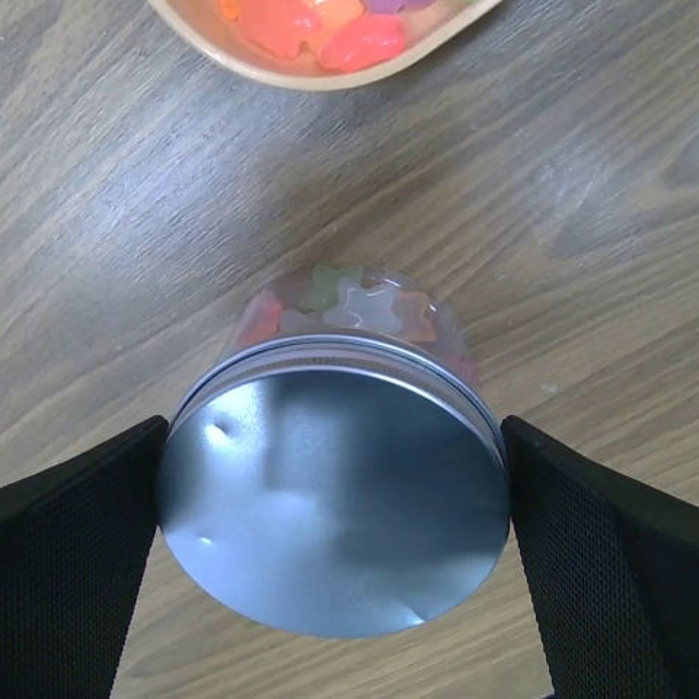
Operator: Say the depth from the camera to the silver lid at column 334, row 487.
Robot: The silver lid at column 334, row 487 sits about 11.7 centimeters away.
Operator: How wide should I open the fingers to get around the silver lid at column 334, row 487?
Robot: Just about 7.5 centimeters.
